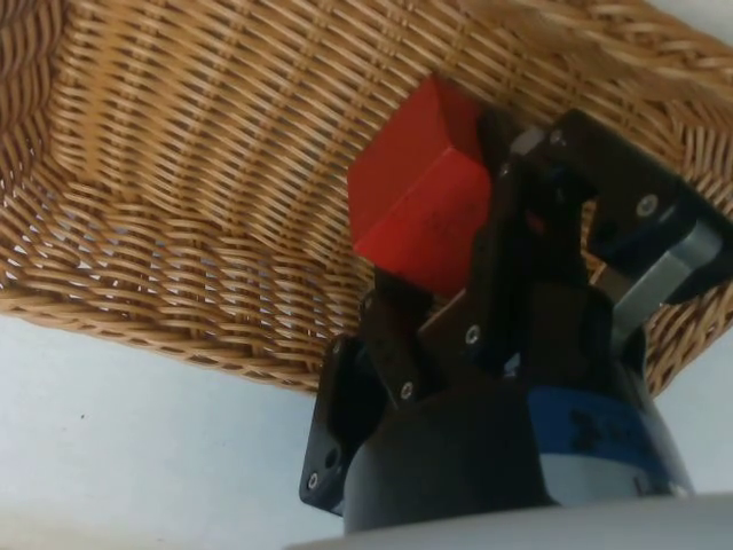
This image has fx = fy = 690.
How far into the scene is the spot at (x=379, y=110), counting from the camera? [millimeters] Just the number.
263

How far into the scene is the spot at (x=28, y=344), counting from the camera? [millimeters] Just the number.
360

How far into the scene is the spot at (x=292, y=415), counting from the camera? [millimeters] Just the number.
410

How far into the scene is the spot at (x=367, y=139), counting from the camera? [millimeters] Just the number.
272

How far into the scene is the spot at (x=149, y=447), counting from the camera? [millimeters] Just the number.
424

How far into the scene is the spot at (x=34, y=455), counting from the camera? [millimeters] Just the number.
425

